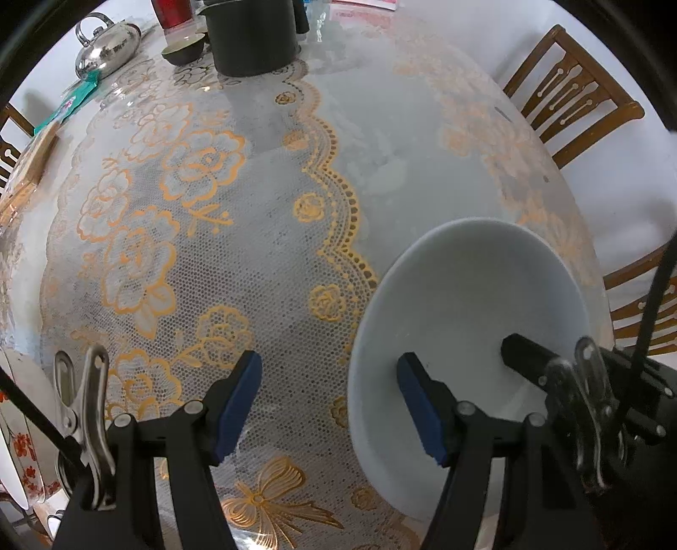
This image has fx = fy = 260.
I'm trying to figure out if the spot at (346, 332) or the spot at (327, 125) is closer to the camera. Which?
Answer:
spot at (346, 332)
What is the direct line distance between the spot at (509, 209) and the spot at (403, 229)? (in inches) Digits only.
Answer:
4.0
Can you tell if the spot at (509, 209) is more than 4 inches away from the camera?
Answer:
yep
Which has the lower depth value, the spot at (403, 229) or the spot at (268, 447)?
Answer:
spot at (268, 447)
